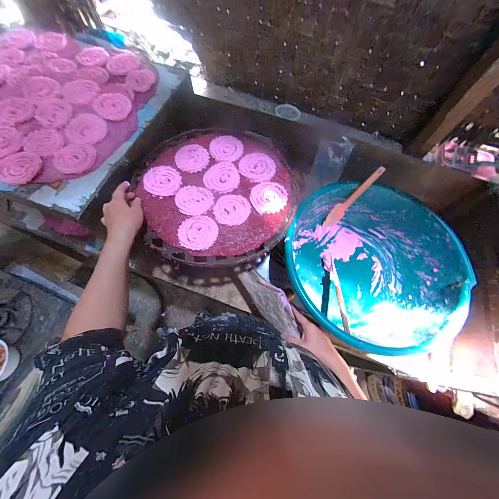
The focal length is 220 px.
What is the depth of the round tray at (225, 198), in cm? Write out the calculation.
Endpoints: (133, 189), (298, 189)
Actual size ≈ 38.6 cm
Size in the image = 298 - 133 = 165 px
Distance from the camera = focal length × actual size / size in the image = 220 × 38.6 / 165 = 51.5 cm
